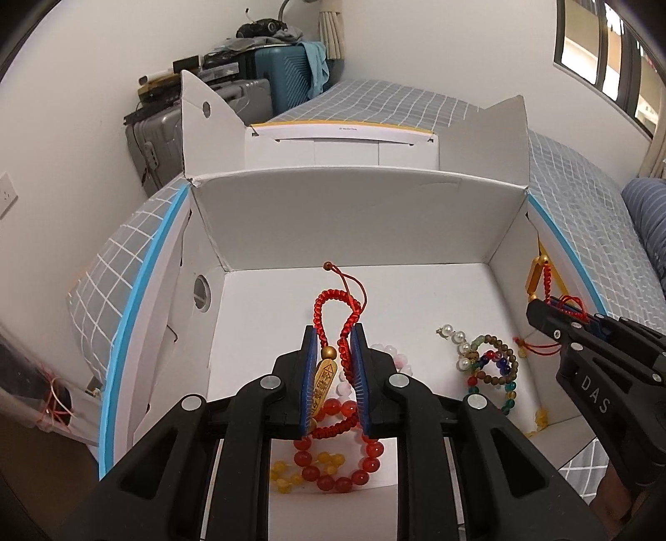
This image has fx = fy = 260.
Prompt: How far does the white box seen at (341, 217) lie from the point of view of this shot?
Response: 22.8 centimetres

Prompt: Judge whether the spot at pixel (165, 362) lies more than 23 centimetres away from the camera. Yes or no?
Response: no

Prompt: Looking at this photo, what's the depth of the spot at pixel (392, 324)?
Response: 23.9 centimetres

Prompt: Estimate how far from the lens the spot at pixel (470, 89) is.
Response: 78.5 centimetres

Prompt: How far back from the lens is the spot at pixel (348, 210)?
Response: 22.2 centimetres

